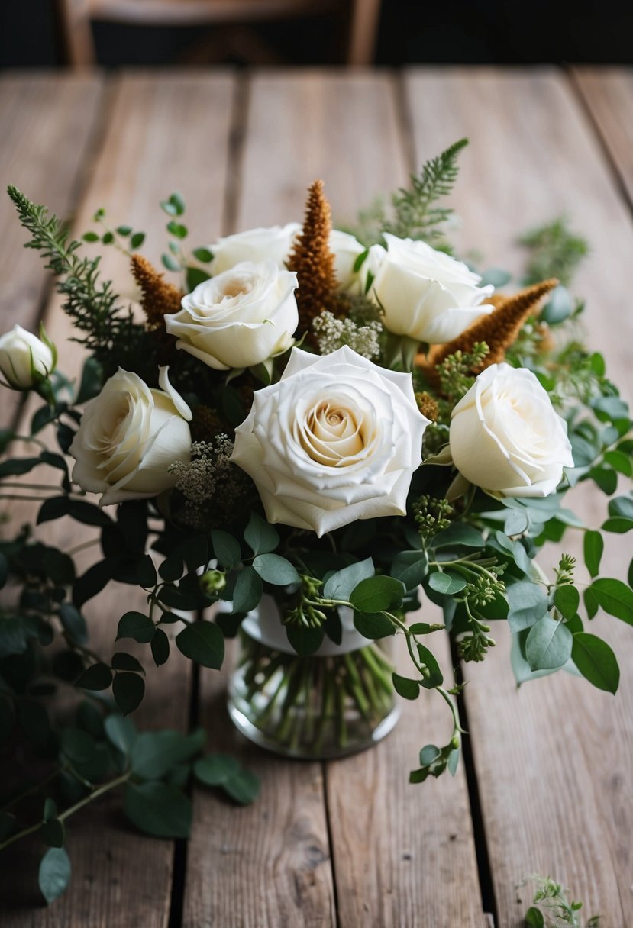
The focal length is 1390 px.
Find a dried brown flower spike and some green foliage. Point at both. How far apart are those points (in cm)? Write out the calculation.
Dried brown flower spike: at (314, 260), depth ~ 78.1 cm
Green foliage: at (426, 198), depth ~ 85.9 cm
Offset across the image ~ 8.5 cm
Depth offset = 85.9 - 78.1 = 7.8 cm
Straight-line distance = sqrt(offset across the image**2 + depth offset**2) = sqrt(8.5**2 + 7.8**2) = 11.5 cm
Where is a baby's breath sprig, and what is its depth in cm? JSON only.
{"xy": [347, 335], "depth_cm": 77.2}
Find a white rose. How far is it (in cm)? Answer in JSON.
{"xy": [331, 441], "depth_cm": 70.5}
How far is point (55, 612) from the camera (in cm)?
88.3
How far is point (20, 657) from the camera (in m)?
0.856
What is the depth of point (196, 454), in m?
0.752
